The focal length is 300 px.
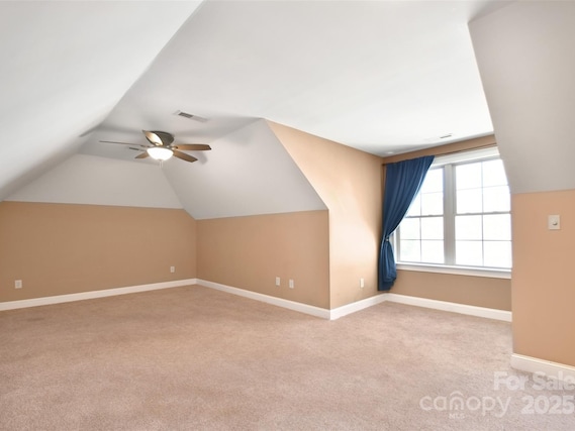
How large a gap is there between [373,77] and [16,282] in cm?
569

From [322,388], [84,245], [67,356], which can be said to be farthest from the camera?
[84,245]

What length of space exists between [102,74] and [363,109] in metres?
2.31

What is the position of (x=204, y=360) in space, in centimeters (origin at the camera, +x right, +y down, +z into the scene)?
(-76, 133, 272)

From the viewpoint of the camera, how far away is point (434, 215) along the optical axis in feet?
15.3

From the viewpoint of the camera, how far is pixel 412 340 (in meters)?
3.26

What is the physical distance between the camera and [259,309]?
14.6ft

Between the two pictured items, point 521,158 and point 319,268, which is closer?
point 521,158

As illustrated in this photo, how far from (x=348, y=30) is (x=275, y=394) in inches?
98.2

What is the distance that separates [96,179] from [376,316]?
4.92m

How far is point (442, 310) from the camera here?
4.41m

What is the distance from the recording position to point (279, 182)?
418cm

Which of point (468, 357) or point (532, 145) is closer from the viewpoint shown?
point (532, 145)

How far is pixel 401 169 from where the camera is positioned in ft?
15.8

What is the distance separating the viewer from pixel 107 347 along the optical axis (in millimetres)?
2977

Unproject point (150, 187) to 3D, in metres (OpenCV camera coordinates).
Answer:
(-2.63, -0.54, 5.62)

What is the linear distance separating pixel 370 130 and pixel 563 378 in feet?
9.49

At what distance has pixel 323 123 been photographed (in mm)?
3514

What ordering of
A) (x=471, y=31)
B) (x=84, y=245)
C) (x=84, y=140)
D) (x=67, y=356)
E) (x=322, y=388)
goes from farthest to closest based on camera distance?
(x=84, y=245) → (x=84, y=140) → (x=67, y=356) → (x=322, y=388) → (x=471, y=31)

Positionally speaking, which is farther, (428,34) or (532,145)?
(532,145)

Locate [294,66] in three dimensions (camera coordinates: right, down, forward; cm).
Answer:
(5, -111, 223)

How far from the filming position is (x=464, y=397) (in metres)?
2.19

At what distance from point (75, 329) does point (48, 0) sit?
378 cm
